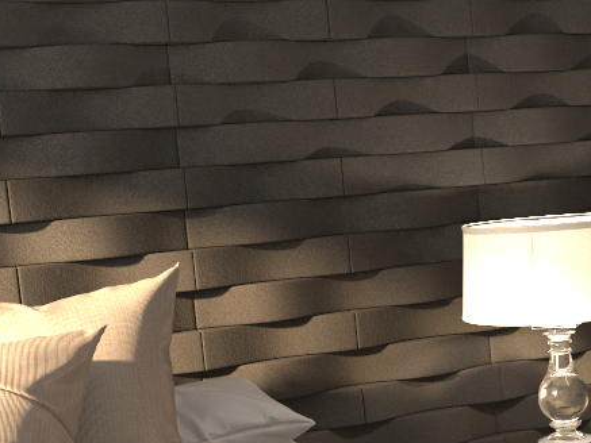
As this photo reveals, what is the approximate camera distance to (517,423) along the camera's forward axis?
3260mm

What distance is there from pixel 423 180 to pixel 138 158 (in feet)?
2.44

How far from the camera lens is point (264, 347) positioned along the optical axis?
3052 millimetres

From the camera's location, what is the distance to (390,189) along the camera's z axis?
3.14m

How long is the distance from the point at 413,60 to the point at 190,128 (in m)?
0.61

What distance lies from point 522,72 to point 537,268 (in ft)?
2.70

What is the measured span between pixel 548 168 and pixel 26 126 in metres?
1.37

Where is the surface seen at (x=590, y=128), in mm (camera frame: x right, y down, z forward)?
(835, -267, 3327)

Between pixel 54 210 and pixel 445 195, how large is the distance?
991mm

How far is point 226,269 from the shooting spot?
3.00m

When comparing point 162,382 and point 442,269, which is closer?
point 162,382

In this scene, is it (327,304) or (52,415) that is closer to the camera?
(52,415)

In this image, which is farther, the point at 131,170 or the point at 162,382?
the point at 131,170

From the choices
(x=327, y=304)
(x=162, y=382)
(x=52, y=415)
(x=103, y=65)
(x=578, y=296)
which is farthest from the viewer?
(x=327, y=304)

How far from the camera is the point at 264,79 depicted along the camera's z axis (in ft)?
9.89

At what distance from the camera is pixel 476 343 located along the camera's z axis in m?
3.23

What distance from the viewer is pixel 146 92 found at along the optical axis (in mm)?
2944

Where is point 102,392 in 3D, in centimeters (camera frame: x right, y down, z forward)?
(-35, 31, 223)

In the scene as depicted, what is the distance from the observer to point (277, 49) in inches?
119

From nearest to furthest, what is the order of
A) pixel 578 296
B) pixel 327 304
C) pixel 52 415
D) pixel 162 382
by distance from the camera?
pixel 52 415 < pixel 162 382 < pixel 578 296 < pixel 327 304

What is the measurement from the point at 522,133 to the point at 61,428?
168 centimetres

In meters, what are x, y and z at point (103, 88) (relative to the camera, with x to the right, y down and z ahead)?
(-0.44, -0.31, 2.94)

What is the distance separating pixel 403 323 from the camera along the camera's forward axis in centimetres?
316
